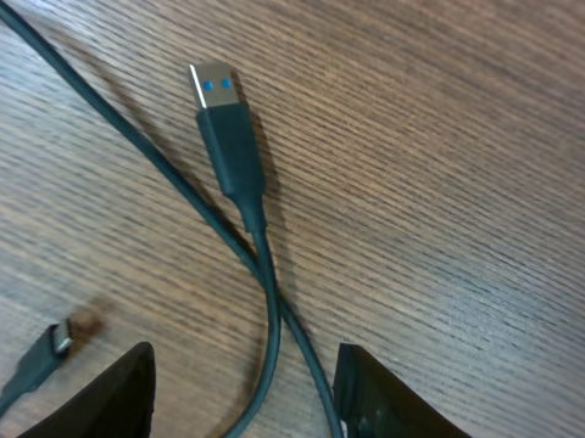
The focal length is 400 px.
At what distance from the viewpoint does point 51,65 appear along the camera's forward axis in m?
0.11

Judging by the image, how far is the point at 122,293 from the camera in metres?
0.13

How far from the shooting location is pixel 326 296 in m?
0.13

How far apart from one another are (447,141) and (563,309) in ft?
0.22

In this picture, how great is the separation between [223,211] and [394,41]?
0.236ft

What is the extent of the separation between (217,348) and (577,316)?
118mm

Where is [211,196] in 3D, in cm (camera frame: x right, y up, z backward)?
(-2.6, 0.7, -12.3)

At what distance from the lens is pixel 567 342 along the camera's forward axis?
0.457 feet

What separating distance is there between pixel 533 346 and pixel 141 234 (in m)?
0.13

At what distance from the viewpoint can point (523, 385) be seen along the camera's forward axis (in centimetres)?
14.1

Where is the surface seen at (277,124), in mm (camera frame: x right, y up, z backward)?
(-5, 29, -121)

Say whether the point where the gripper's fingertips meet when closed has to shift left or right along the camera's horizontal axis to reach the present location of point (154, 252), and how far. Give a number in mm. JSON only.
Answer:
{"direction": "left", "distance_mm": 35}

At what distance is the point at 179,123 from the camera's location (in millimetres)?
119

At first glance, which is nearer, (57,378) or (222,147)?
(222,147)

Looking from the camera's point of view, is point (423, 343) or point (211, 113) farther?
point (423, 343)

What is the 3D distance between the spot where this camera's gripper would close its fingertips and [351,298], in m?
0.05

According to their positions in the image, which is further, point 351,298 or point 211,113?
point 351,298

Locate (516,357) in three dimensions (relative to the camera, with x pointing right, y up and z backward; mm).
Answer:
(74, -46, -139)

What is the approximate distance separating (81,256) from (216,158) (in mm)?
58

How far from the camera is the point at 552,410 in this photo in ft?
0.47

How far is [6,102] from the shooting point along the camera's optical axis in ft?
0.37

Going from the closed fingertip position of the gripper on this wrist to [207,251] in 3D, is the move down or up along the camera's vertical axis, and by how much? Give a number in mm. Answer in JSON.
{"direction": "up", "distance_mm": 24}

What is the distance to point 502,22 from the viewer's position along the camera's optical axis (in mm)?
121

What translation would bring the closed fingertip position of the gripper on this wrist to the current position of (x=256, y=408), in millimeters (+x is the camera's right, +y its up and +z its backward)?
(-2, -30, -39)

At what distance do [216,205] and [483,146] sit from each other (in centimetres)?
8.4
